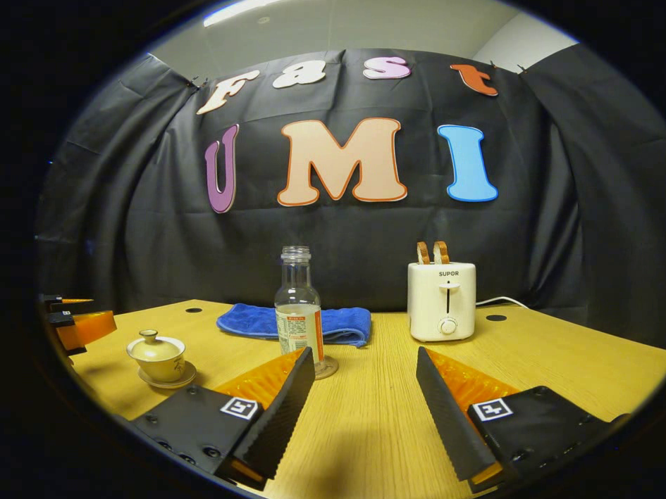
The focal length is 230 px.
1. nearer the camera? the white toaster seen at column 442, row 300 or pixel column 492, row 312
The white toaster seen at column 442, row 300.
2. Compute the depth of pixel column 293, row 275 in camera coordinates. I need it in centimeters.
28.5 cm.
3. does pixel column 209, row 282 exceed 40 cm in distance from the camera
Yes.
4. I need the actual distance from the white toaster seen at column 442, row 300 to pixel column 492, row 312, not the on-screen one. I need it in centimeters.
27.5 cm.
5. From the viewpoint of this shot, is the folded blue towel seen at column 337, row 324 under 100 cm away?
Yes.
6. How much larger is the depth of pixel column 433, row 302 than that of the round coaster seen at column 326, row 368, in centimeters?
5.7 cm.
